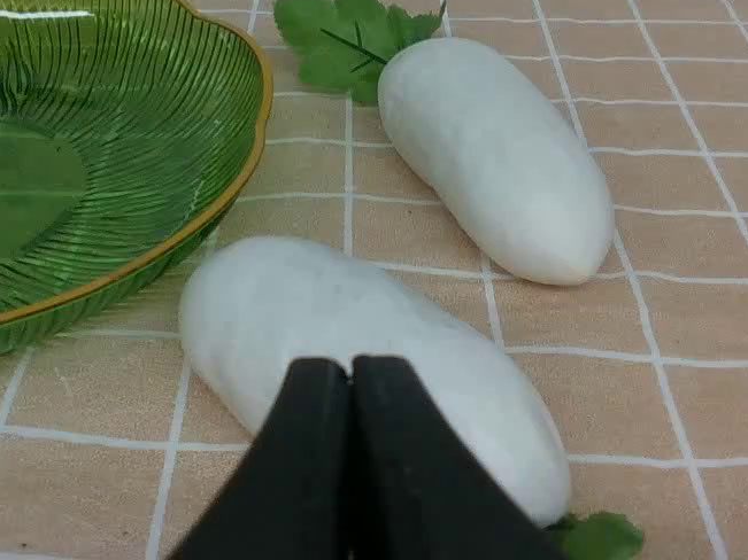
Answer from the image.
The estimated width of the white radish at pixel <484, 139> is 5 centimetres.
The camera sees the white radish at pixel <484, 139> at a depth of 36 centimetres.
